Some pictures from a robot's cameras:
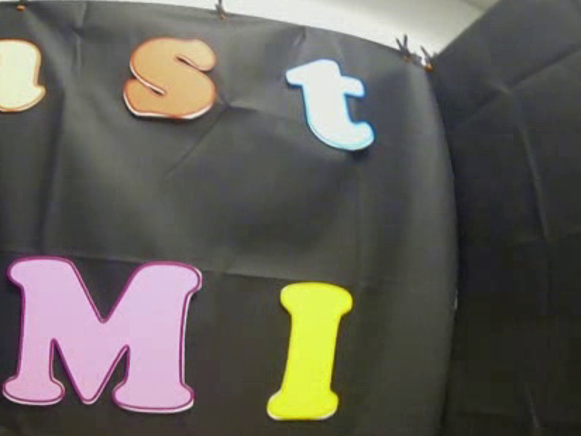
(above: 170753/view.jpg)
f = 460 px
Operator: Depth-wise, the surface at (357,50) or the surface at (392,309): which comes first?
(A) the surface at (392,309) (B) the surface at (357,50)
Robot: A
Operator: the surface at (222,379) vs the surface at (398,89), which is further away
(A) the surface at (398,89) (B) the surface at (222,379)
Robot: A
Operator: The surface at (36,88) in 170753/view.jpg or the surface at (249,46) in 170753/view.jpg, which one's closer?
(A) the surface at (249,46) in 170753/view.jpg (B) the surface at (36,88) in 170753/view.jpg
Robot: B
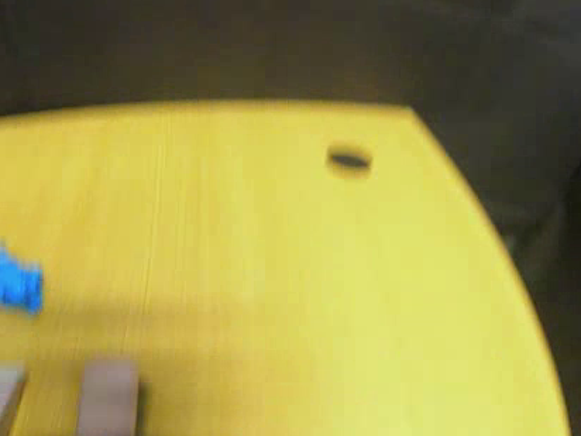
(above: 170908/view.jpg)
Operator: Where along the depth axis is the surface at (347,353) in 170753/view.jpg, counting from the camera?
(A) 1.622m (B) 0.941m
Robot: B
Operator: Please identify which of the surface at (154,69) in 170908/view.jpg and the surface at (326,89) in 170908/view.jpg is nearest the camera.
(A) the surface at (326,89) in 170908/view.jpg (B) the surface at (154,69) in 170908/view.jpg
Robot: B
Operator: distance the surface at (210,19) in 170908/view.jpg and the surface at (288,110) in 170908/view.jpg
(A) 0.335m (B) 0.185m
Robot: B
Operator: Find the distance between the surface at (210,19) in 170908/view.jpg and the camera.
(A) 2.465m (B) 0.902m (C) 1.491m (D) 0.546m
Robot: D
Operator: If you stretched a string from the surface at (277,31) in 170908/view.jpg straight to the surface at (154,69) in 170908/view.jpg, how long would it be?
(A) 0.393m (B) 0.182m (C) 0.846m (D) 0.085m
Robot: B
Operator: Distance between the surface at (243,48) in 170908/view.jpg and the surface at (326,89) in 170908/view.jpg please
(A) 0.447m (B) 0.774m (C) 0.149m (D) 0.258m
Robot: C
